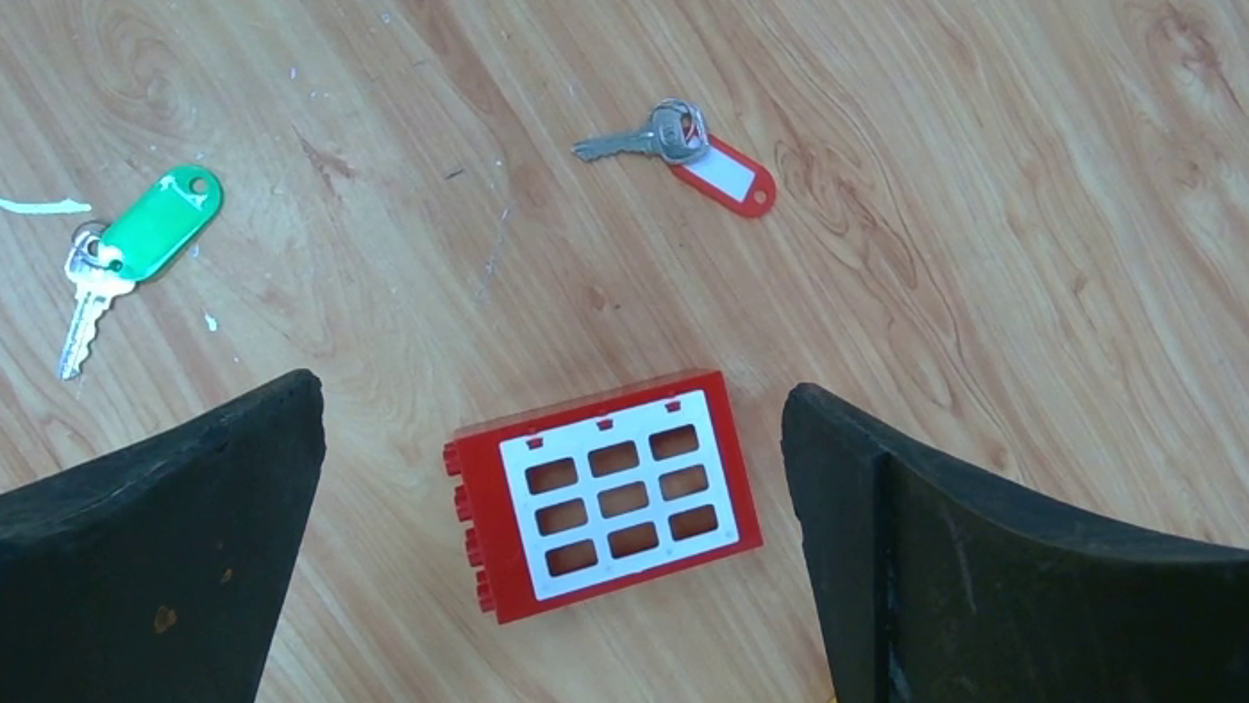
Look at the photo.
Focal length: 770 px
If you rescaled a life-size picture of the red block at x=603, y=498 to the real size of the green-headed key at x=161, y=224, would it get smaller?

Yes

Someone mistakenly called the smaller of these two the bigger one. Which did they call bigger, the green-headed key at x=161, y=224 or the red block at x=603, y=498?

The green-headed key

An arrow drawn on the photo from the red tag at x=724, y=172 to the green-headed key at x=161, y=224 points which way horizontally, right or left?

Left

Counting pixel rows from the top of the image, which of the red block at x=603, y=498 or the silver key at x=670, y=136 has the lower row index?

The silver key

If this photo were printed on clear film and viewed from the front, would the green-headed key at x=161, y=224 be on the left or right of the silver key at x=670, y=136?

Left

